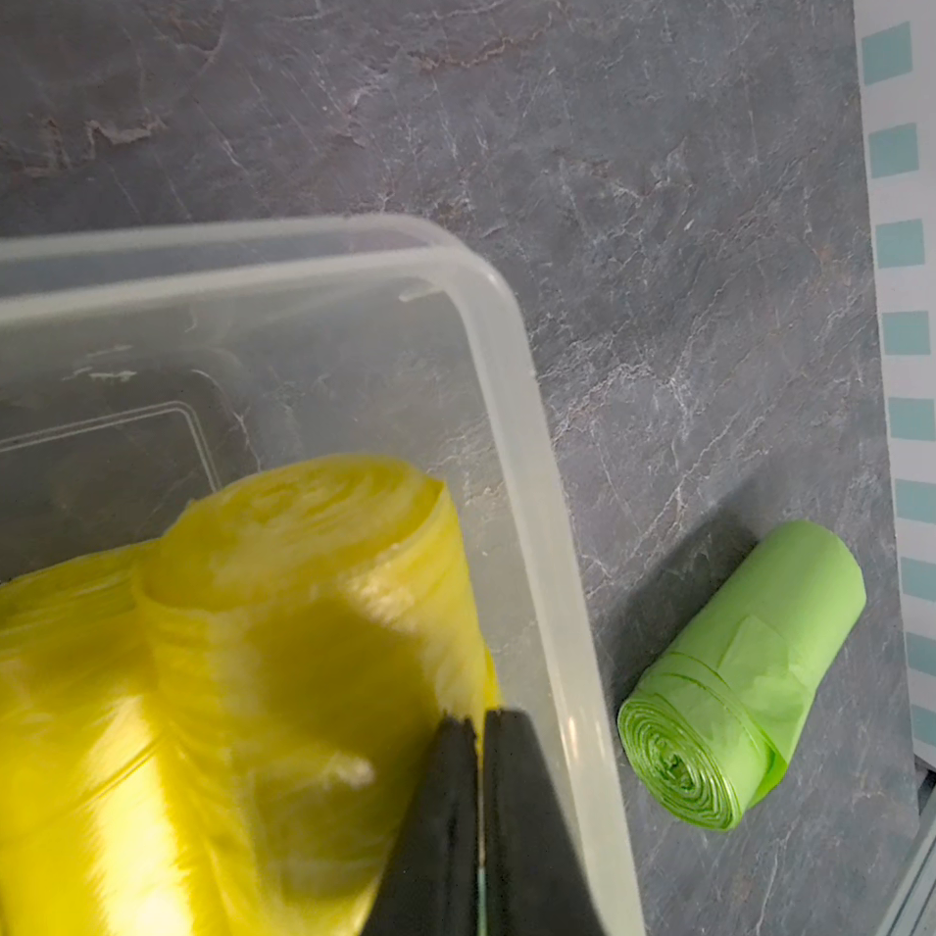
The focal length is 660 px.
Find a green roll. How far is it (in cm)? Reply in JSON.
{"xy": [711, 719], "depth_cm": 22.8}
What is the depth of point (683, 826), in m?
0.29
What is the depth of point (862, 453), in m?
0.40
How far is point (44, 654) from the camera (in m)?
0.10
